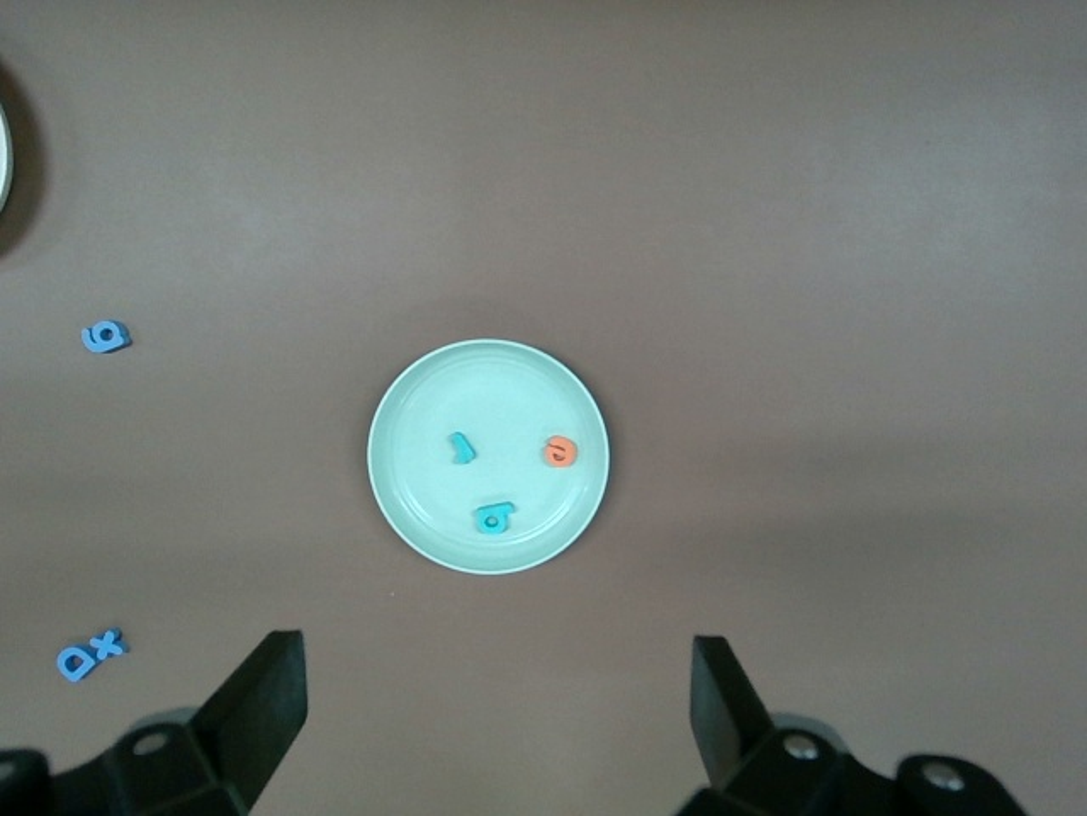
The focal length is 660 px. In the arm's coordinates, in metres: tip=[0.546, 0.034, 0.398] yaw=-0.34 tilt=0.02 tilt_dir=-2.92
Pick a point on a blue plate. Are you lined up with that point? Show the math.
Blue plate: at (488, 437)
Where the gripper would land: (539, 421)
Offset right in the picture ~ -0.044 m
Offset up in the picture ~ -0.013 m
Picture right, in the arm's axes = (cos(yaw), sin(yaw)) = (cos(-0.34), sin(-0.34)) = (0.943, -0.333)
Picture up, in the arm's axes = (-sin(yaw), cos(yaw)) = (0.333, 0.943)
Move = offset right * picture right + offset up * picture up = -0.044 * (0.943, -0.333) + (-0.013) * (0.333, 0.943) = (-0.046, 0.002) m
Goal = tip + move = (0.546, 0.034) + (-0.046, 0.002) = (0.500, 0.036) m
Length of the move = sqrt((-0.046)**2 + 0.002**2) = 0.046 m
Lined up (within 0.02 m)? 0.046 >= 0.02, so no
